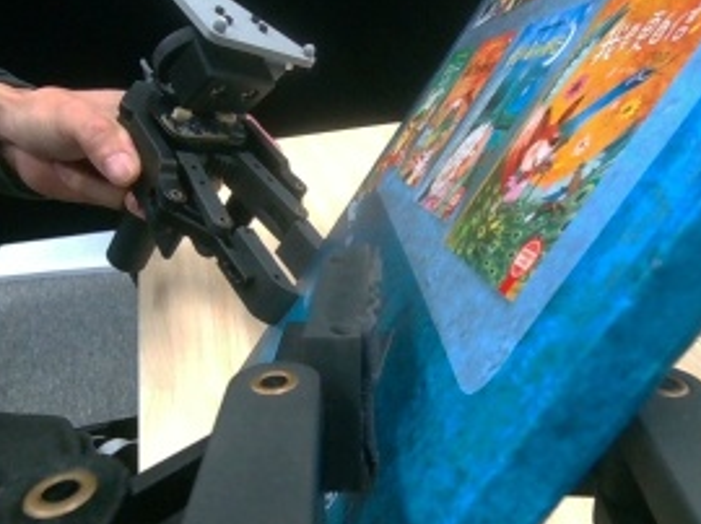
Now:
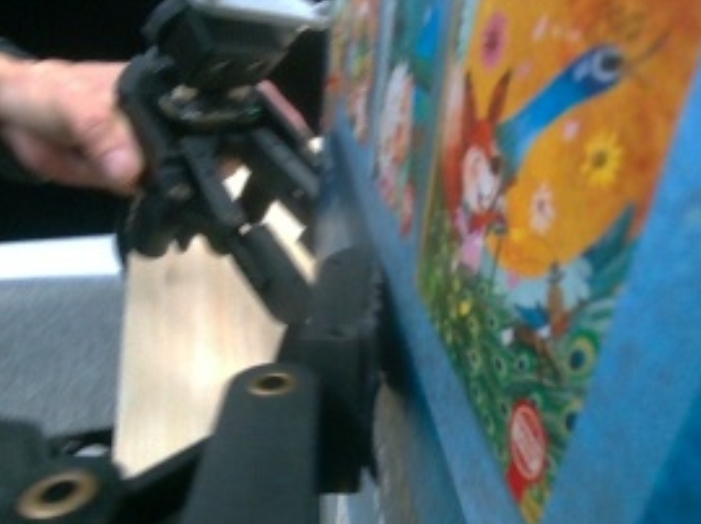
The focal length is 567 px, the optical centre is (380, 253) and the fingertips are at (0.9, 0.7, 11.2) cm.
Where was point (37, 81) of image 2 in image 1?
[39, 103]
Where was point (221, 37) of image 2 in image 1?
[220, 67]
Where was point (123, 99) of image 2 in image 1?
[124, 115]
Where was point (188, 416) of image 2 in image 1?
[201, 406]
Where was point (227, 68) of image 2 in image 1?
[221, 95]
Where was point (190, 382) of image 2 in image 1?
[202, 375]
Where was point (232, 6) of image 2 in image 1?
[234, 39]
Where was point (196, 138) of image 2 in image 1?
[189, 153]
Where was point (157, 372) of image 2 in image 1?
[171, 368]
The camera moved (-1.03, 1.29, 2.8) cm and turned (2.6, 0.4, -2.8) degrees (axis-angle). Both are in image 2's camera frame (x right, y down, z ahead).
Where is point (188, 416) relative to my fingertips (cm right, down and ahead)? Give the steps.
Same point in image 1: (201, 406)
Lens distortion: small
Without the rotation = (201, 406) rotated by (-2.6, -0.4, 2.8) degrees = (186, 425)
Disparity in y = 425 - 416 = 9 px, too small to triangulate
Depth by eye ≈ 24.1 cm
Right of the camera = (x - centre x) · depth / focal length = (188 - 380) · 24.1 / 567 = -8.2 cm
Down from the camera = (y - centre y) · depth / focal length = (416 - 253) · 24.1 / 567 = 6.9 cm
From the fingertips = (right, down, depth) - fingertips = (-8.2, 6.9, 24.1) - (0.9, 0.7, 11.2) = (-9.1, 6.2, 12.9) cm
Between the fingers? no
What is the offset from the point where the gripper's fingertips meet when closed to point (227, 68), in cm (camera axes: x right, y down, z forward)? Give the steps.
Same point in image 1: (221, 95)
Lens distortion: small
Without the rotation = (221, 95) rotated by (-2.6, -0.4, 2.8) degrees = (226, 115)
Disparity in y = 115 - 68 = 47 px
Pixels from centre = 115 - 253 = -138 px
Depth = (focal length · move down - pixels from centre · move ahead) / disparity = (567 · 1.29 - (-138) · 2.8) / 47 = (731.43 - (-386.4)) / 47 = 1117.83 / 47 = 23.8 cm
Right of the camera = (x - centre x) · depth / focal length = (227 - 380) · 23.8 / 567 = -6.4 cm
Down from the camera = (y - centre y) · depth / focal length = (68 - 253) · 23.8 / 567 = -7.8 cm
From the fingertips = (right, down, depth) - fingertips = (-6.4, -7.8, 23.8) - (0.9, 0.7, 11.2) = (-7.3, -8.5, 12.6) cm
Between the fingers? no
